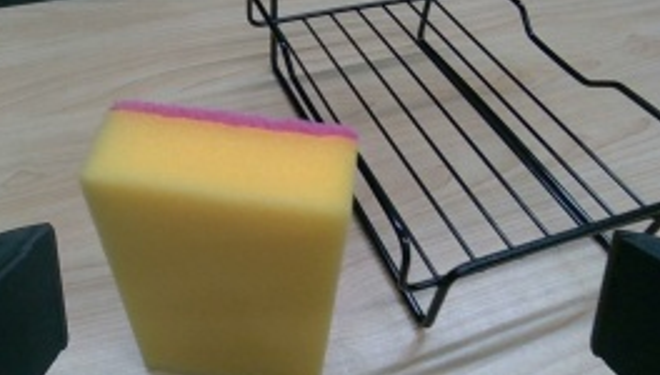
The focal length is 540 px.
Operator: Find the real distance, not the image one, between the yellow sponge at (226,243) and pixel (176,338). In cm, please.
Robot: It's about 6.3 cm.
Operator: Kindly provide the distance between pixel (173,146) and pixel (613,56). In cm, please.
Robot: Close to 35.1 cm.
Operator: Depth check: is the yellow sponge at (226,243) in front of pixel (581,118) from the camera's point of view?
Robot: yes
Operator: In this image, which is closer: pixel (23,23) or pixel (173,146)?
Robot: Pixel (173,146) is closer to the camera.
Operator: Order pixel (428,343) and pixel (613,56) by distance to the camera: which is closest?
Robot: Pixel (428,343), I think.
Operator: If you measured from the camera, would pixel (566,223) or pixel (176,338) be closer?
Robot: Pixel (176,338) is in front.
